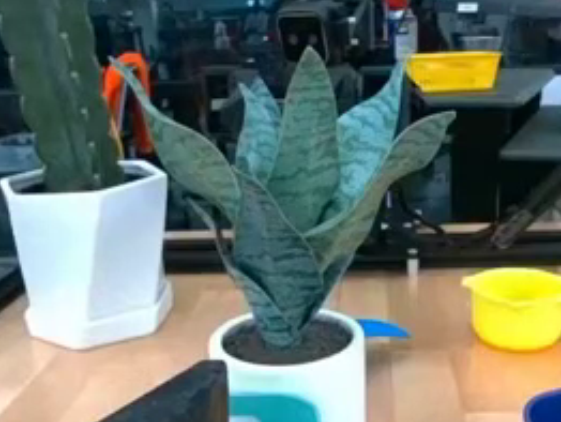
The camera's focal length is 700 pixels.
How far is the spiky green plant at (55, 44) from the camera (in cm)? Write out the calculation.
Real span ≈ 6.6 cm
Endpoints: (11, 55), (92, 36)
Apparent span = sqrt((92 - 11)^2 + (55 - 36)^2) = 83 px
Depth = focal length * real span / apparent span = 700 * 6.6 / 83 = 55.7 cm
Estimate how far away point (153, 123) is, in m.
0.36
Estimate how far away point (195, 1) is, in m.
3.54
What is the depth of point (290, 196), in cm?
40.1
